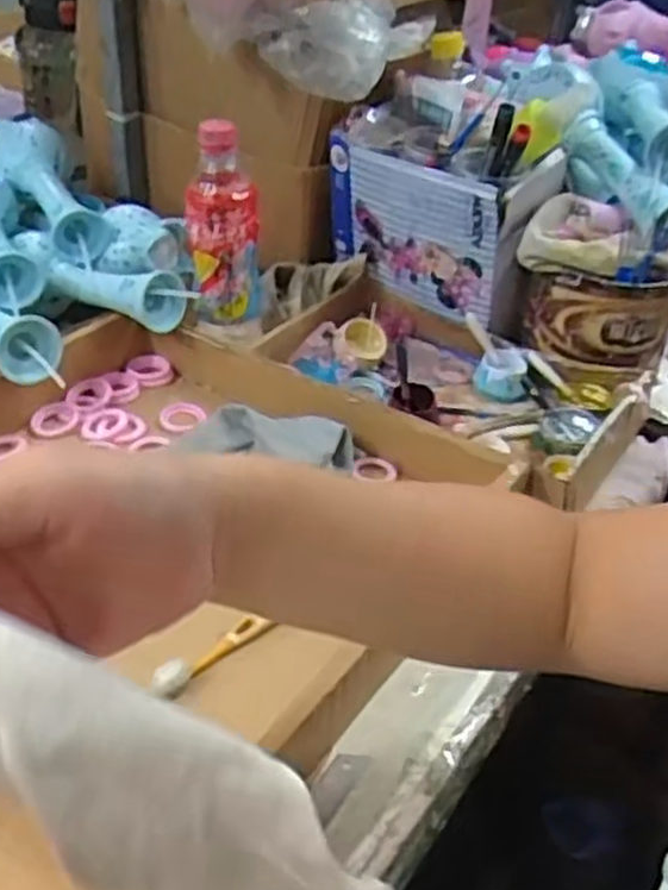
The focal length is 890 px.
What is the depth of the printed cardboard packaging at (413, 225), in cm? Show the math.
Endpoints: (334, 130), (488, 320)
True size ≈ 22.0 cm
Size in pixels = √((488 − 334)² + (320 − 130)²) = 245 px
Depth = focal length × true size ÷ size in pixels = 890 × 22.0 ÷ 245 = 79.9 cm
